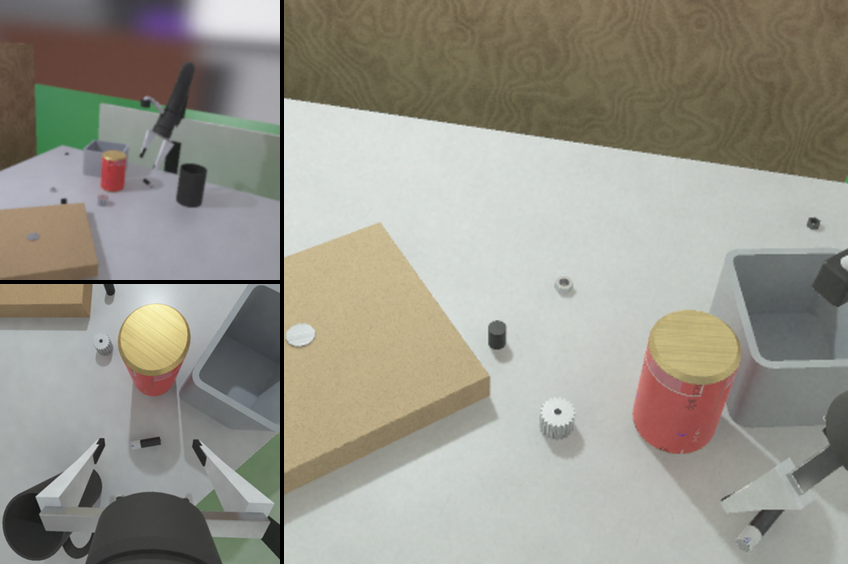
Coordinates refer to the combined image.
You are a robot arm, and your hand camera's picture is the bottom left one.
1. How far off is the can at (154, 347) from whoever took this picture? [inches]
5.5 inches
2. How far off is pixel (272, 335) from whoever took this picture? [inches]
7.6 inches
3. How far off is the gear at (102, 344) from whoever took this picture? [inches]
9.4 inches
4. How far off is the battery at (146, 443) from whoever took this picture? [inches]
9.3 inches
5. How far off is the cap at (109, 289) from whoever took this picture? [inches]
9.8 inches
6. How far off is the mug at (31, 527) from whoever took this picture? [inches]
7.3 inches
